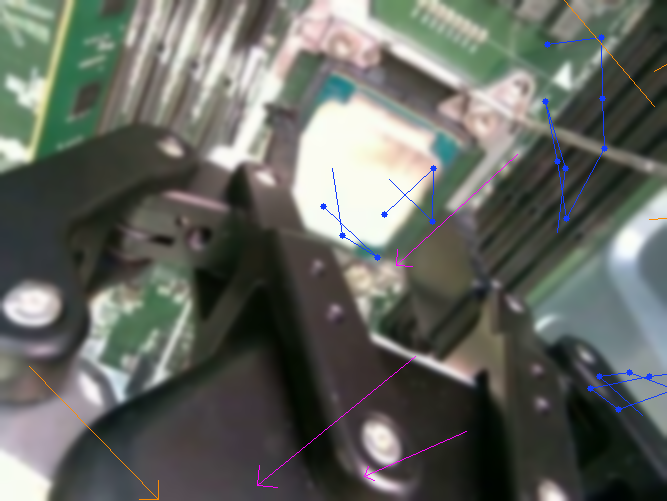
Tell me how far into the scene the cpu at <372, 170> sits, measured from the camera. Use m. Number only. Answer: 0.159
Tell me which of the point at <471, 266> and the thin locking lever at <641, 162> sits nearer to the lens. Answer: thin locking lever at <641, 162>
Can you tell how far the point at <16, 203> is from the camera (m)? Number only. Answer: 0.071
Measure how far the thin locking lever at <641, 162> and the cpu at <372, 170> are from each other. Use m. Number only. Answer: 0.074
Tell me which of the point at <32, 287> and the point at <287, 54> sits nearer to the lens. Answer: point at <32, 287>
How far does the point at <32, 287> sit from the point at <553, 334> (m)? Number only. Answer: 0.174
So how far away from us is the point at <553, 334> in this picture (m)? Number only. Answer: 0.190
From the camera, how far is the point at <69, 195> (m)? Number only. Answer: 0.078
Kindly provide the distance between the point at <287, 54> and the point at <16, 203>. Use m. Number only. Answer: 0.093
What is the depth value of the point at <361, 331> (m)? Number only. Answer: 0.079
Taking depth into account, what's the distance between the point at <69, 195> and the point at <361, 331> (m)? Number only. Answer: 0.049
